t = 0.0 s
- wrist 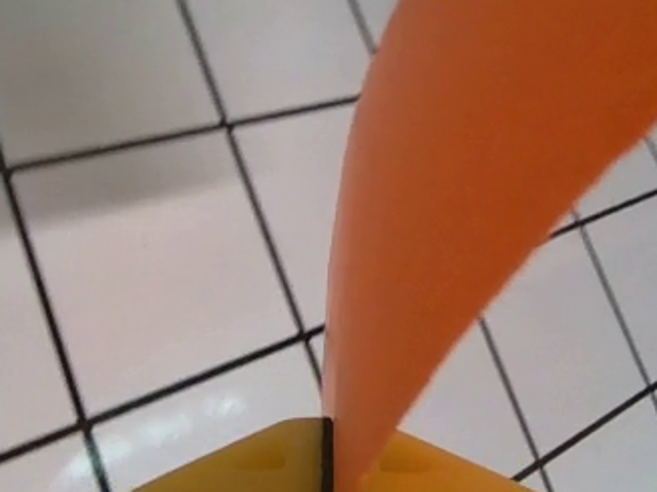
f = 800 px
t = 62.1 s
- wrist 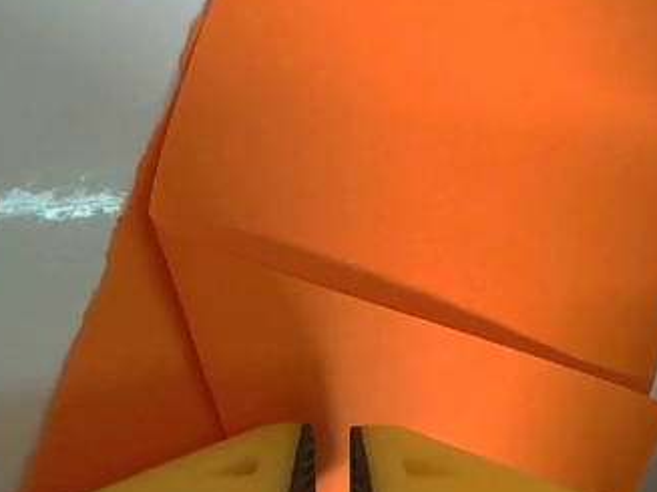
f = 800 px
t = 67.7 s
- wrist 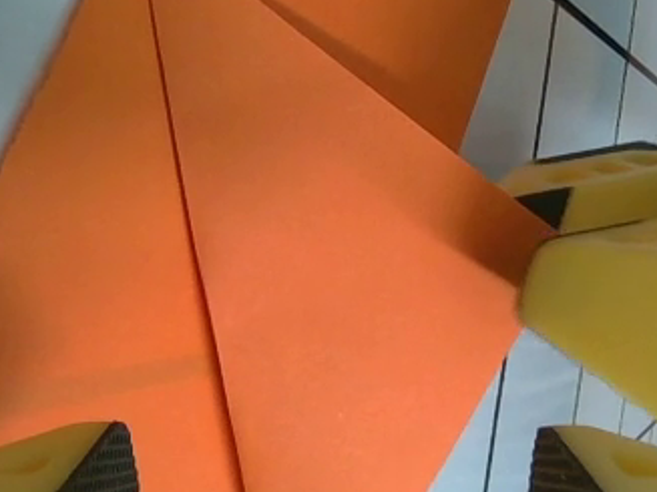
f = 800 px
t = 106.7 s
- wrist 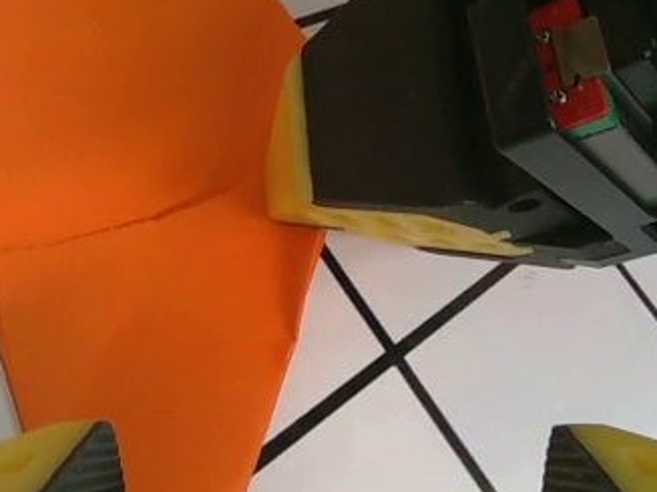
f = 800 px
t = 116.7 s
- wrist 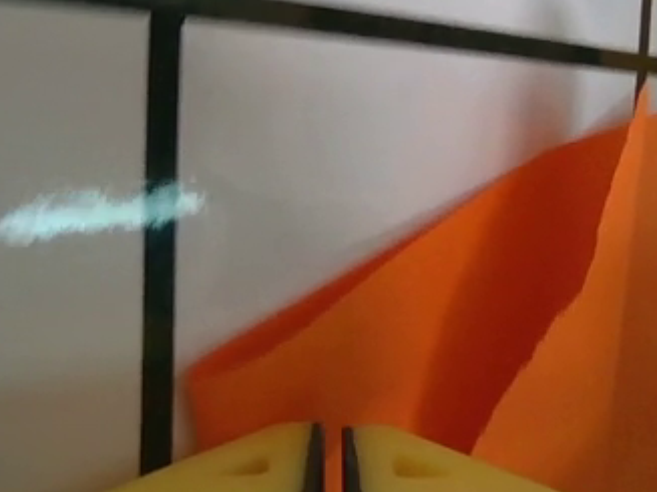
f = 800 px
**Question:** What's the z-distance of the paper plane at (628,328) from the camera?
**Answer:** ~15.0 centimetres

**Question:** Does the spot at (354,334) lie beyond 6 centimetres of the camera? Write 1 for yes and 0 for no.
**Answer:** 1

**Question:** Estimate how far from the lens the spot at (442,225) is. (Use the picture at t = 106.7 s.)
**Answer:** ~15.6 centimetres

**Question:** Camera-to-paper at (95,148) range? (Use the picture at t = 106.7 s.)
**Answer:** ~19.8 centimetres

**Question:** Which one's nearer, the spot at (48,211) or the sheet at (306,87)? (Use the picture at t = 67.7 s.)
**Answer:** the spot at (48,211)

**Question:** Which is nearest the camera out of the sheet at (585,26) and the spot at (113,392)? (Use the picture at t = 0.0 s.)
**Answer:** the sheet at (585,26)

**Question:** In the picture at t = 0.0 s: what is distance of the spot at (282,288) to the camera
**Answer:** ~35.2 centimetres

